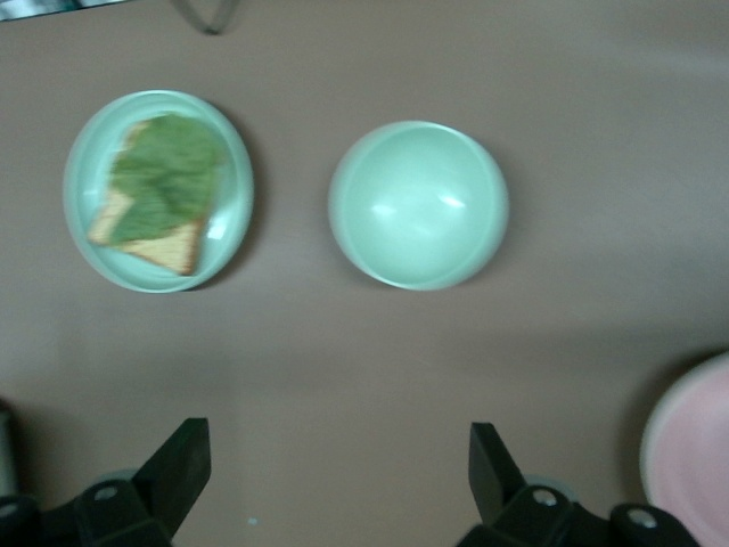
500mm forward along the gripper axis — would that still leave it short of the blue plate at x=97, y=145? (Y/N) N.
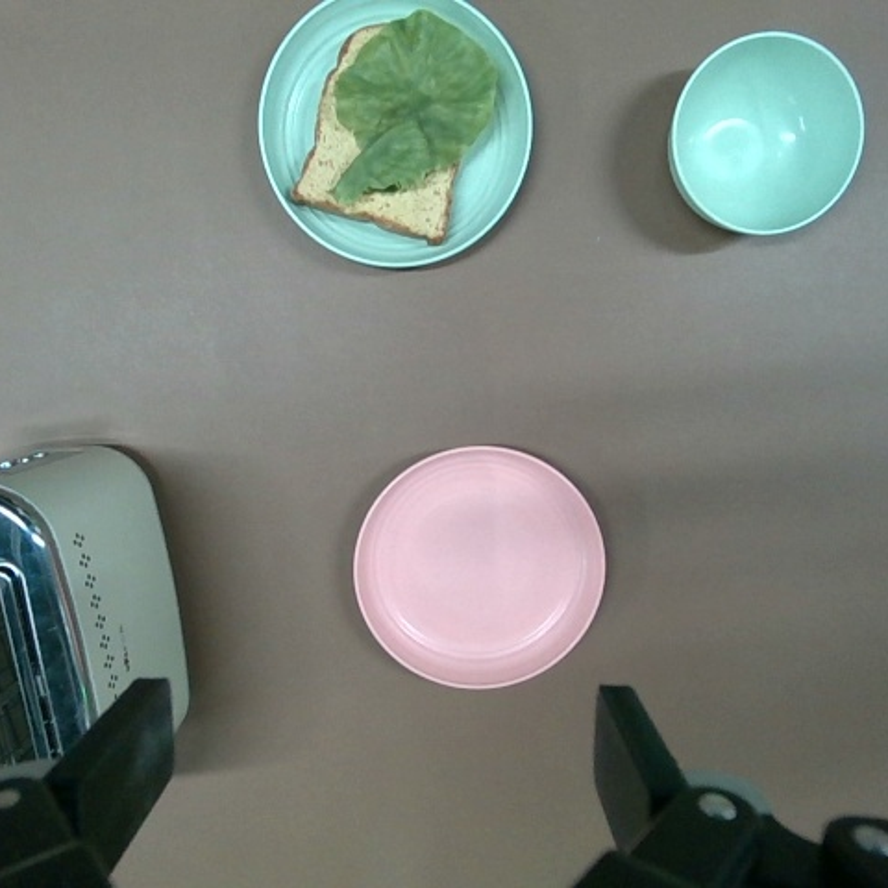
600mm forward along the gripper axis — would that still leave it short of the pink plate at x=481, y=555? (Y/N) N.
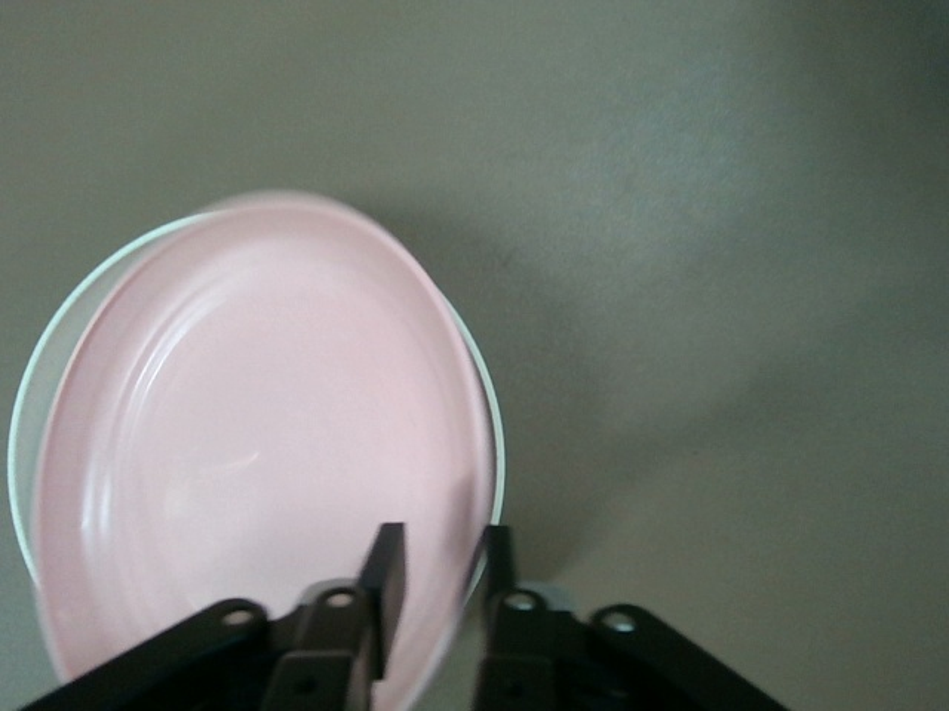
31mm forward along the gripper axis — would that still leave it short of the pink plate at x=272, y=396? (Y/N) Y.
